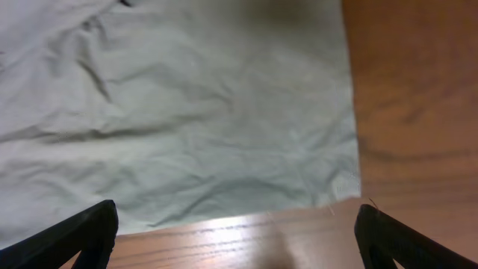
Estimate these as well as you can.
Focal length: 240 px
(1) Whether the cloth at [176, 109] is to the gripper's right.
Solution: No
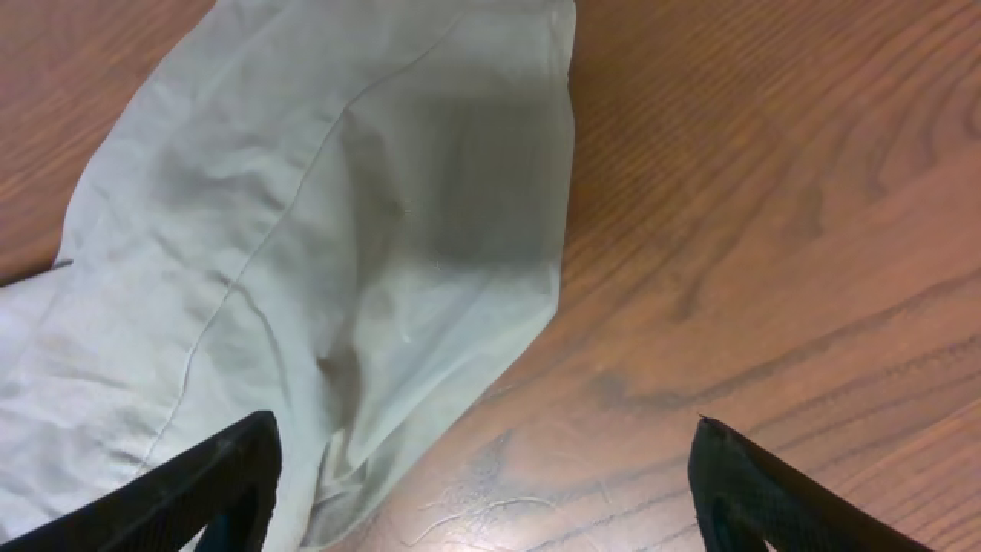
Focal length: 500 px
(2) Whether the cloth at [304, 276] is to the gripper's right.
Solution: No
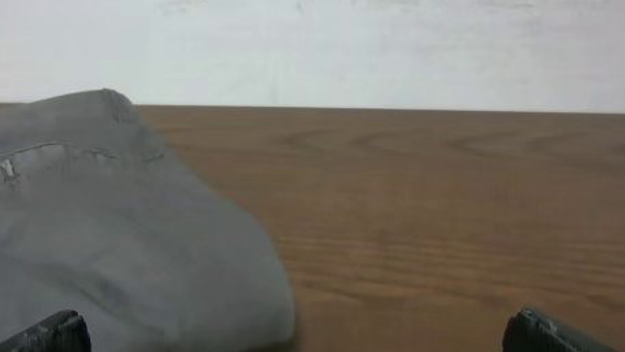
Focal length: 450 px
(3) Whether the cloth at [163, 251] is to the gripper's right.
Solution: No
